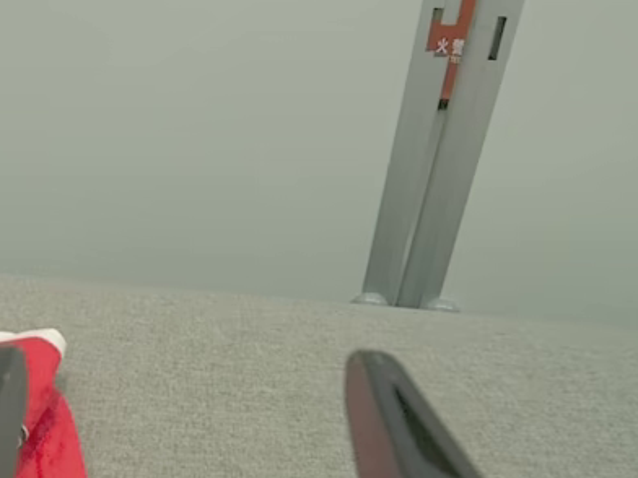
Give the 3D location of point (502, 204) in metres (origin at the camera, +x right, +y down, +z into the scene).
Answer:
(0.164, -0.029, 0.786)

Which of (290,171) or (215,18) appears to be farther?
(290,171)

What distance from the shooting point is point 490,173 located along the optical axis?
2.538 feet

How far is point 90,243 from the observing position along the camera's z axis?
0.748 m

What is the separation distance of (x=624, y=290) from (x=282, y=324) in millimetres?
509

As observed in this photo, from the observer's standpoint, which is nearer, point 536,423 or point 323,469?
point 323,469

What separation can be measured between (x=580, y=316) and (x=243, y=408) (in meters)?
0.575

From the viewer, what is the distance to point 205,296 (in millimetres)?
449

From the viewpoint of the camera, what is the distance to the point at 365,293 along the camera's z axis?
807 millimetres

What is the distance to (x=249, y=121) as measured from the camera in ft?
2.382

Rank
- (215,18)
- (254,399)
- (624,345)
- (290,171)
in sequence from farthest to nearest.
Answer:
(290,171) → (215,18) → (624,345) → (254,399)

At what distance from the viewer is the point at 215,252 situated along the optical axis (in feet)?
2.524

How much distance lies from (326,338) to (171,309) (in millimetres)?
84

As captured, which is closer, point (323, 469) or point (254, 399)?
point (323, 469)

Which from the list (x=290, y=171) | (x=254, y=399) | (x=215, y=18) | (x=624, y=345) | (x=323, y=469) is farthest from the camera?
(x=290, y=171)

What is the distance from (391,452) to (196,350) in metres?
0.304

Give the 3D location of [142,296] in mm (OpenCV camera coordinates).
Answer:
(-97, 31, 433)

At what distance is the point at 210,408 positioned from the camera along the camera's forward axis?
0.336 metres

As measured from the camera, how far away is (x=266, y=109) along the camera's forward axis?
0.723 m

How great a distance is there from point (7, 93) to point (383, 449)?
67.5 centimetres

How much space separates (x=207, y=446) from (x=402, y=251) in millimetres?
504

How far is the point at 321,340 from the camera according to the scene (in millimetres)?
419

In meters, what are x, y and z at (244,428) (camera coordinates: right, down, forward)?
(-0.030, 0.079, 0.327)
